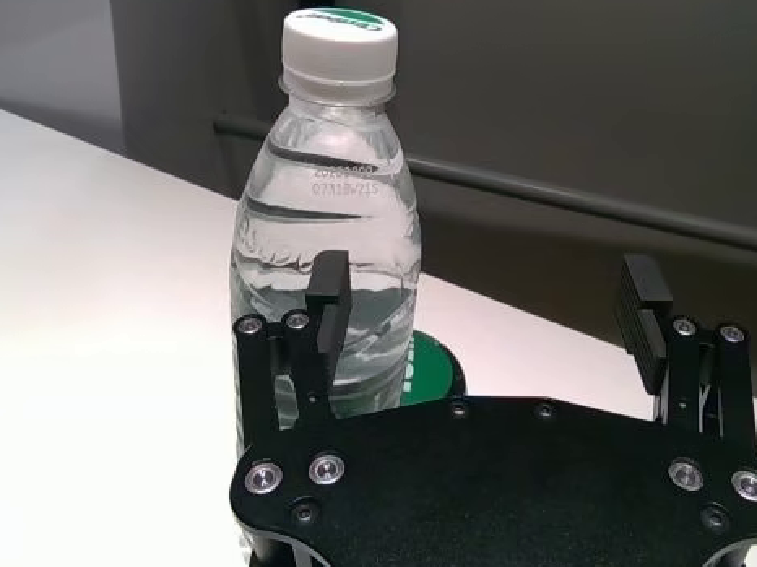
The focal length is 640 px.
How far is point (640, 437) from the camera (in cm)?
10.9
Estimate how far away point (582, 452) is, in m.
0.106
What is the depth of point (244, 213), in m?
0.185
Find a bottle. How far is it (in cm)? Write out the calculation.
Pixel: (328, 236)
Opposite edges: (239, 201), (418, 221)
Span in pixels = √((418 − 239)² + (221 − 201)²) = 180 px
Physical span ≈ 5.3 cm
Distance = focal length × physical span ÷ span in pixels = 640 × 5.3 ÷ 180 = 18.8 cm
